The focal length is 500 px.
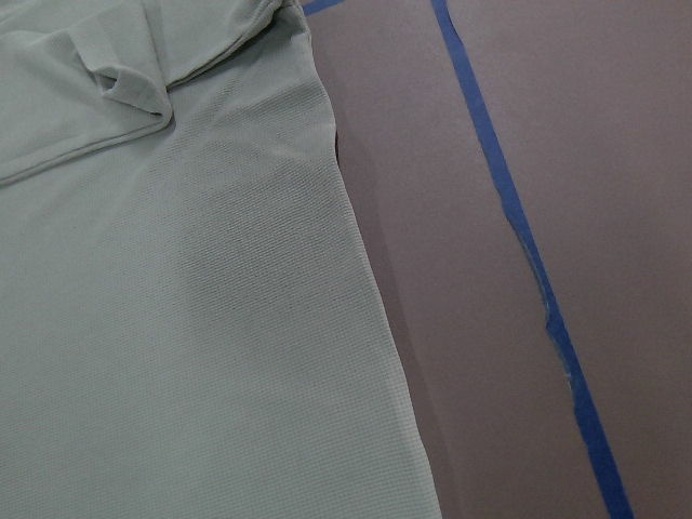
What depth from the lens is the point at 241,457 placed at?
0.270 meters

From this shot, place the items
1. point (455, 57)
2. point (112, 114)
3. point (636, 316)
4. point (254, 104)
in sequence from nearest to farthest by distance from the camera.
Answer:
point (636, 316) < point (455, 57) < point (254, 104) < point (112, 114)

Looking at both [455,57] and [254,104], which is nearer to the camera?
[455,57]

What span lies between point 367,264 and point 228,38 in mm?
193

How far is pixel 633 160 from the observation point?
0.263 m

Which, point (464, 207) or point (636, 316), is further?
point (464, 207)

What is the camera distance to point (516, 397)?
0.802 feet

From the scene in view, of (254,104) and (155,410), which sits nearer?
(155,410)

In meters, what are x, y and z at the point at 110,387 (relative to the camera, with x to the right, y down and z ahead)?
(-0.144, 0.079, 0.305)

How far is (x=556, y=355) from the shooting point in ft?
0.804

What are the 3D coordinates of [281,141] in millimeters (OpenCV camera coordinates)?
(-42, -75, 322)

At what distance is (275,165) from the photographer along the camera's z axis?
31.9cm

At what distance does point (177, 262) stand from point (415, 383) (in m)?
0.167

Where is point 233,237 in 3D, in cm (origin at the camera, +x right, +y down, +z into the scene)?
(-7.1, -1.3, 31.2)

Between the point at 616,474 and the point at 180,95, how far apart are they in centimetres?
35.1

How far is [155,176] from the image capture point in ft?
1.130

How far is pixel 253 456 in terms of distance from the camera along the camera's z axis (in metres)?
0.268

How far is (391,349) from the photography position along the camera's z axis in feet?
0.860

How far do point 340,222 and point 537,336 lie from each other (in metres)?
0.124

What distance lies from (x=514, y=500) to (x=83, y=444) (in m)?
0.245

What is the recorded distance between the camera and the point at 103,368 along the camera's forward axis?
0.310 m

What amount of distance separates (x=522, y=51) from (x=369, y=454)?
246mm

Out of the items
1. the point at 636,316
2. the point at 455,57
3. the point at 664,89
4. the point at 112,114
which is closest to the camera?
the point at 636,316
